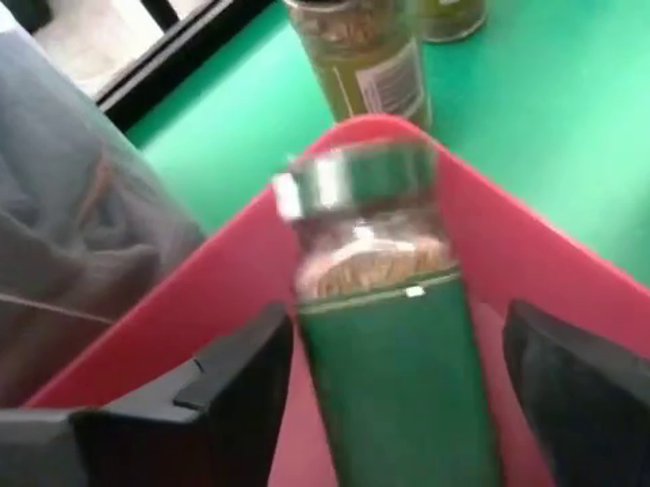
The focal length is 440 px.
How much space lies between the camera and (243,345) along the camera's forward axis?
80 millimetres

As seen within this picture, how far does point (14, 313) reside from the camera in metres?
0.12

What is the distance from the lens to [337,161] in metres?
0.10

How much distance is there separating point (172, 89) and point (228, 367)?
25.0 cm

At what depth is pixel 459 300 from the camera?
9.9cm

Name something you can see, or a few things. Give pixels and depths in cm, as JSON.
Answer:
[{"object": "pink tray", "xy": [569, 283], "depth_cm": 10.4}, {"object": "green-lidded spice jar", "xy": [373, 257], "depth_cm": 9.7}]

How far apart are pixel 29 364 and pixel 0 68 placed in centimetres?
8.2

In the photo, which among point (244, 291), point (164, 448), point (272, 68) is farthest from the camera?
point (272, 68)

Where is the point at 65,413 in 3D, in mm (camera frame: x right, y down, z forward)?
(-21, 14, 37)

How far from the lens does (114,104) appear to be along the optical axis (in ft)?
0.86

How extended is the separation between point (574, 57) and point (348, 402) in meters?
0.20

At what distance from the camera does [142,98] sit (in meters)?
0.27

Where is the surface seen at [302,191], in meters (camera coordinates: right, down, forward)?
(-0.005, -0.012, 0.102)

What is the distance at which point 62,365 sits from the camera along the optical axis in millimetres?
138

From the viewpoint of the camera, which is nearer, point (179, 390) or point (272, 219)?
point (179, 390)

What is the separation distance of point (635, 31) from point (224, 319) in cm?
23.0

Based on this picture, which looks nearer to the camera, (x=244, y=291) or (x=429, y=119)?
(x=244, y=291)

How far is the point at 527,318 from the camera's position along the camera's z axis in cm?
8.8
